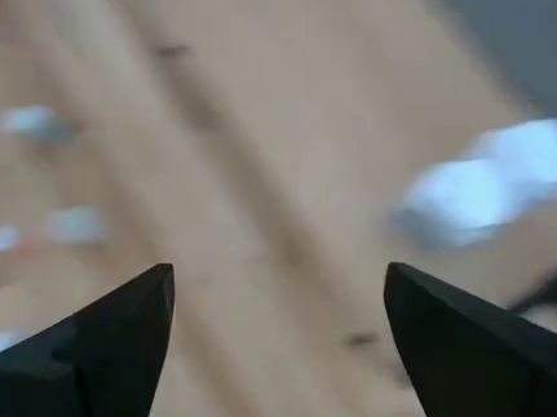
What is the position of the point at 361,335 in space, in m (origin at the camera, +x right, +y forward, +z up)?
(0.086, 0.448, -0.134)

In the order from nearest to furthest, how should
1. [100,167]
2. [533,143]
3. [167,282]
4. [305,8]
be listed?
1. [167,282]
2. [533,143]
3. [100,167]
4. [305,8]

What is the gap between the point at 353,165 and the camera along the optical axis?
0.48 metres

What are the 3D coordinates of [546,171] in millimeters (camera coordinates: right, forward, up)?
(226, 374, 32)

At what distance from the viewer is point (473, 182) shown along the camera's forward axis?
1.332 feet

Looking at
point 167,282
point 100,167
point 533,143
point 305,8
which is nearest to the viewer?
point 167,282

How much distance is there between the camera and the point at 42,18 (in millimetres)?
517

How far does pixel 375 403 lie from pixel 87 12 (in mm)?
577

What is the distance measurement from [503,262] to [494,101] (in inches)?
7.29

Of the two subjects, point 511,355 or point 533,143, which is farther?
point 533,143

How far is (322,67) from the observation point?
508 millimetres

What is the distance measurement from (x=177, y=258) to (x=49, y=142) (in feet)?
0.71

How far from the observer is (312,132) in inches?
19.35

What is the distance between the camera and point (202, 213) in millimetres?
470

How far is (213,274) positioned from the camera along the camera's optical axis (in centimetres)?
45.7

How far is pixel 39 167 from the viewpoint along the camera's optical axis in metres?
0.48

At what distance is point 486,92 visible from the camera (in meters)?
0.50

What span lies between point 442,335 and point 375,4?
0.53m

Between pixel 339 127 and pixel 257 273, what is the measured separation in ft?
0.63

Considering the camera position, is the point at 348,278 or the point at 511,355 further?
the point at 348,278

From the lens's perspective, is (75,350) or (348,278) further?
(348,278)

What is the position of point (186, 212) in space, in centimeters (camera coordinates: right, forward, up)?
(-10.5, 47.0, -0.5)

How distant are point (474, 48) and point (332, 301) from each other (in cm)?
34.4
